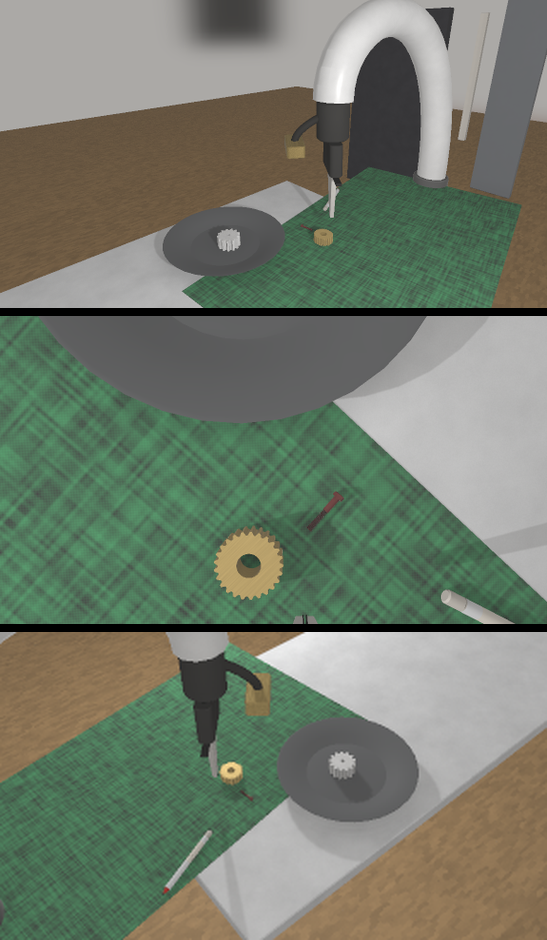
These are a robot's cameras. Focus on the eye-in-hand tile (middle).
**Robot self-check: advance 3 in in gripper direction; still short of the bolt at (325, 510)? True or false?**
false

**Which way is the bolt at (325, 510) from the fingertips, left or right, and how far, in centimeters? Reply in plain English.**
The left/right displacement of the bolt at (325, 510) relative to the tool tip is 1.4 cm right.

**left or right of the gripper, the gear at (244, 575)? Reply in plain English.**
Aligning the TCP with the gear at (244, 575) requires a shift to the left.

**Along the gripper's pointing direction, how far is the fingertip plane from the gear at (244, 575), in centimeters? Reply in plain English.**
For the fingertips to be even with the gear at (244, 575), the arm must advance 2.3 cm.

